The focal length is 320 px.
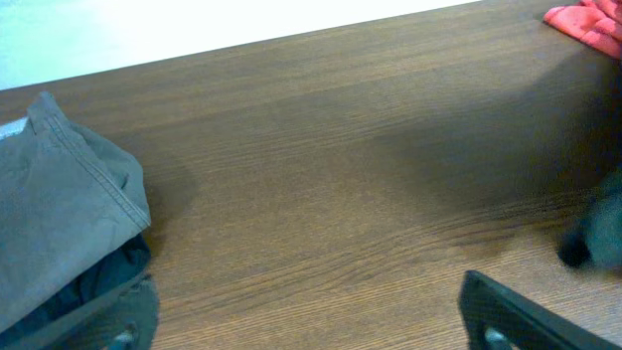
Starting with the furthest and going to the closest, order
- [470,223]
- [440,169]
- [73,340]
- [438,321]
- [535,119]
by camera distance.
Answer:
1. [535,119]
2. [440,169]
3. [470,223]
4. [438,321]
5. [73,340]

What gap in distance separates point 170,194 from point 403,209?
27.8 cm

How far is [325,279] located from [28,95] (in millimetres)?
544

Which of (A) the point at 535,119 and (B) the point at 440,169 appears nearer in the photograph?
(B) the point at 440,169

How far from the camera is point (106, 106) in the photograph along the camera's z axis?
0.481 metres

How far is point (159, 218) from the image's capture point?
1.231 ft

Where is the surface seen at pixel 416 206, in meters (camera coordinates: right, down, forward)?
(0.120, 0.036, 0.367)

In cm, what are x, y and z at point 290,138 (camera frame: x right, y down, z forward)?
(-2.7, -4.8, 43.0)

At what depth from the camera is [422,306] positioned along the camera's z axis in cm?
30.8

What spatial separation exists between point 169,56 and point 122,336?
0.546 metres

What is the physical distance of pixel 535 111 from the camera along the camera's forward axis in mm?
435

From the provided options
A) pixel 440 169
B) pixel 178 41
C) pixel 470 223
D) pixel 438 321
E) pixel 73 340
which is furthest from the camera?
pixel 178 41

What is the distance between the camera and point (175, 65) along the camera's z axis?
1.720 feet

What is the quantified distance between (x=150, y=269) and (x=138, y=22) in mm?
368

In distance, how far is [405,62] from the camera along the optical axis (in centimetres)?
50.2

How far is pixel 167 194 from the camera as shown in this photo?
0.392m

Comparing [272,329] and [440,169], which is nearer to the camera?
[272,329]

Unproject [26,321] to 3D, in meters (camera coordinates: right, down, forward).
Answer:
(-0.245, 0.126, 0.275)

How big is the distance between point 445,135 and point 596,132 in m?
0.191

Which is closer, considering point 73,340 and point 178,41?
point 73,340

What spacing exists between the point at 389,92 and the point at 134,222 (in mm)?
365

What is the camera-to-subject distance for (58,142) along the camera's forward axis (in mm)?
350

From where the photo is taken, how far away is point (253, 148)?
0.424 m
